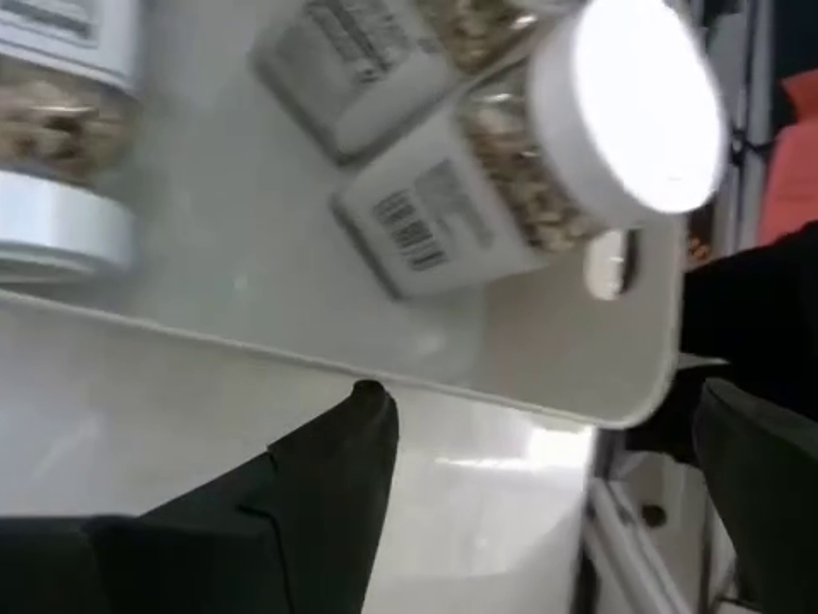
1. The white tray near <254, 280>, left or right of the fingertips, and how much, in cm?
My estimate is 8.2 cm to the left.
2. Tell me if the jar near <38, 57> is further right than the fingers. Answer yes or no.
No
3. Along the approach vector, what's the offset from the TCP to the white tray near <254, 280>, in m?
About 0.062 m along the axis.
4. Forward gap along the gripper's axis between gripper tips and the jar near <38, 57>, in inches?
That'd be 1.9 in.
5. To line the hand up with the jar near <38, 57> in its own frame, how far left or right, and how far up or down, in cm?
It's 12.0 cm to the left and 6.8 cm up in the gripper's frame.
